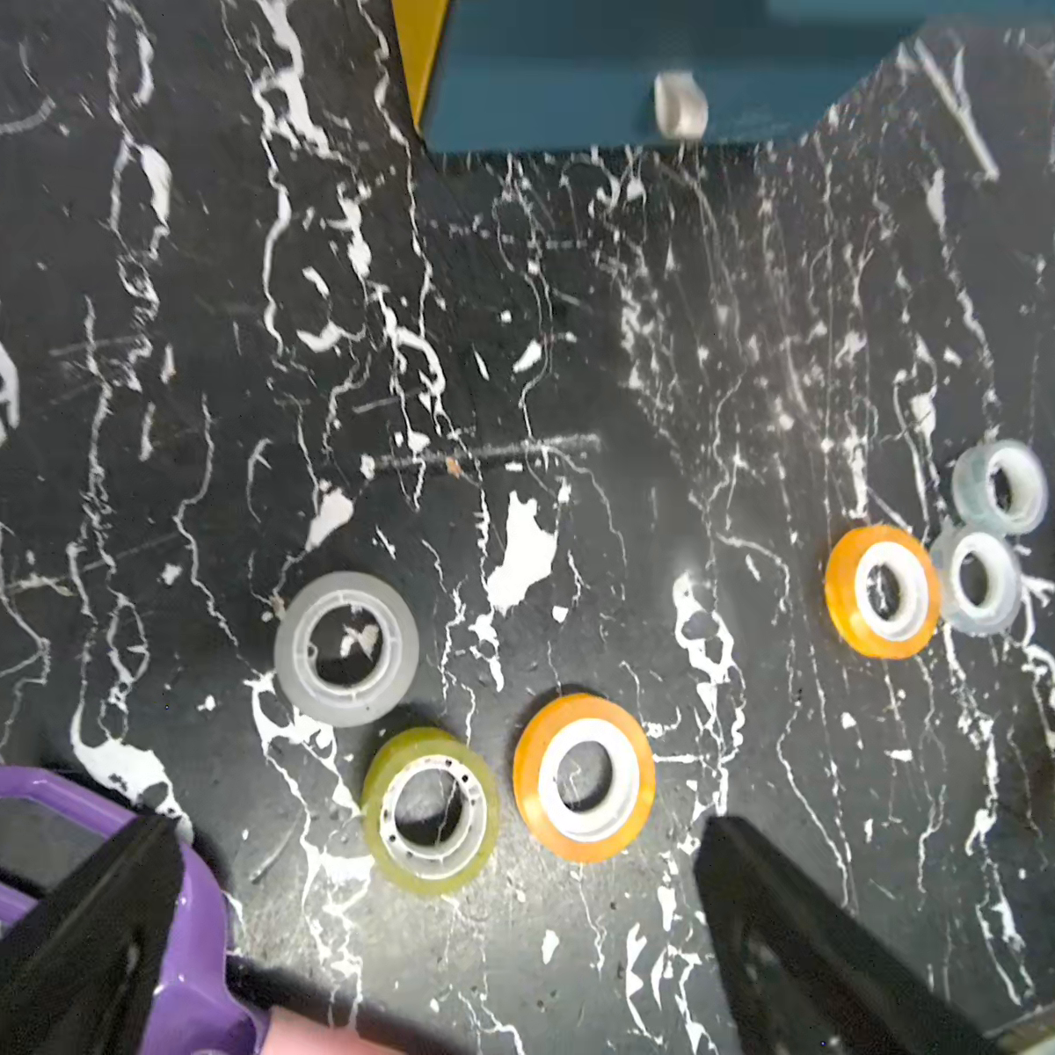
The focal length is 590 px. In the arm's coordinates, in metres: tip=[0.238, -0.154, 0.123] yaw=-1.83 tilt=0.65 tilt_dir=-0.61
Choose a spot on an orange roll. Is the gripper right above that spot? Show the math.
Orange roll: at (587, 837)
Spot straight below the gripper: (368, 730)
Offset right in the picture ≈ 0.081 m
Offset up in the picture ≈ -0.042 m
Picture right, in the arm's axes = (cos(yaw), sin(yaw)) = (cos(-1.83), sin(-1.83)) = (-0.256, -0.967)
Picture up, in the arm's axes = (-sin(yaw), cos(yaw)) = (0.967, -0.256)
Move = offset right × picture right + offset up × picture up = 0.081 × (-0.256, -0.967) + (-0.042) × (0.967, -0.256) = (-0.061, -0.068) m
New position = tip + move = (0.238, -0.154) + (-0.061, -0.068) = (0.177, -0.222) m
Length of the move = √((-0.061)² + (-0.068)²) = 0.091 m
Lined up (within 0.02 m)? 0.091 ≥ 0.02, so no
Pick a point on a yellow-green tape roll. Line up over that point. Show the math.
Yellow-green tape roll: at (429, 869)
Spot straight below the gripper: (368, 730)
Offset right in the picture ≈ 0.022 m
Offset up in the picture ≈ -0.044 m
Picture right, in the arm's axes = (cos(yaw), sin(yaw)) = (cos(-1.83), sin(-1.83)) = (-0.256, -0.967)
Picture up, in the arm's axes = (-sin(yaw), cos(yaw)) = (0.967, -0.256)
Move = offset right × picture right + offset up × picture up = 0.022 × (-0.256, -0.967) + (-0.044) × (0.967, -0.256) = (-0.048, -0.010) m
New position = tip + move = (0.238, -0.154) + (-0.048, -0.010) = (0.190, -0.164) m
Length of the move = √((-0.048)² + (-0.010)²) = 0.049 m
Lined up before moving (within 0.02 m)? 0.049 ≥ 0.02, so no
